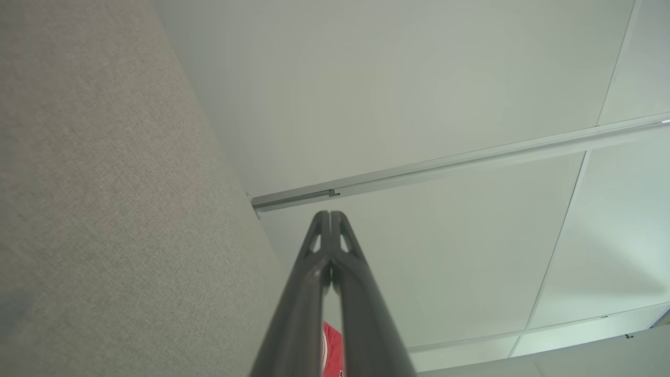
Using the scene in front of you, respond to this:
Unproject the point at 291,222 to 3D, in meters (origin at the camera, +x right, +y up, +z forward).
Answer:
(-0.129, -0.121, 0.795)

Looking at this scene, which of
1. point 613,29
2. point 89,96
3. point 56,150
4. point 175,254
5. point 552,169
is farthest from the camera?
point 552,169

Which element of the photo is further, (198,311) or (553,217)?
(553,217)

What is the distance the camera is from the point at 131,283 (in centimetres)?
17.6

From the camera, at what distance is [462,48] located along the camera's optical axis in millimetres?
547

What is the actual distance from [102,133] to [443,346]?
1.41m

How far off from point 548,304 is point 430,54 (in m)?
1.10

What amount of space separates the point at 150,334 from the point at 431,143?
64.7cm

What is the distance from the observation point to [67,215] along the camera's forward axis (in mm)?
144

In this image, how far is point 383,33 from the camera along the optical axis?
0.54 m

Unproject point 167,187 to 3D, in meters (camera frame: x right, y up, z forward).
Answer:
(-0.147, -0.003, 0.227)

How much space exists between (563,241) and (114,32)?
117.2 cm

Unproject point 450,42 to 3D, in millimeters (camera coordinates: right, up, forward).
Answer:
(249, 300, 541)

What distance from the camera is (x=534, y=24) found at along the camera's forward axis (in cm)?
51.4

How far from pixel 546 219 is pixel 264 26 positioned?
3.117ft

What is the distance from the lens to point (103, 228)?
0.17 m

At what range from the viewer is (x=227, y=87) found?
593 mm

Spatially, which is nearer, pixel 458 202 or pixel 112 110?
pixel 112 110

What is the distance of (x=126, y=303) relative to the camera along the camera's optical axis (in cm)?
17.0

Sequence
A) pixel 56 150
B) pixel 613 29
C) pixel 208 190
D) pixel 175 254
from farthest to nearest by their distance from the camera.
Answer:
pixel 613 29, pixel 208 190, pixel 175 254, pixel 56 150

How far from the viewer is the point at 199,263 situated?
9.82 inches

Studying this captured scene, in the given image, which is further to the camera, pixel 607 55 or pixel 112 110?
pixel 607 55
